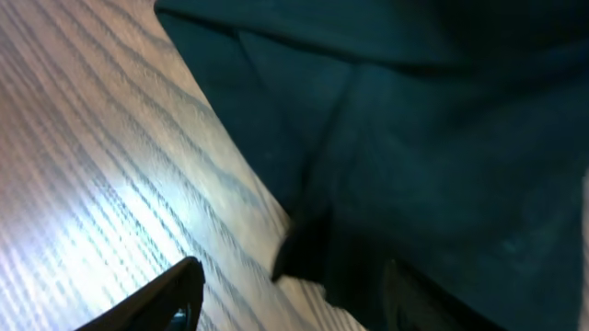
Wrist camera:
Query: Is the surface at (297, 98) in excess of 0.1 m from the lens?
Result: yes
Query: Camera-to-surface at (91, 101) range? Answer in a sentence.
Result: In this image, the depth of the surface at (91, 101) is roughly 0.146 m.
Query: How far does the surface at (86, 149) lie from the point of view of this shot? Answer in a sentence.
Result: Along the camera's viewing axis, the surface at (86, 149) is 0.147 m out.
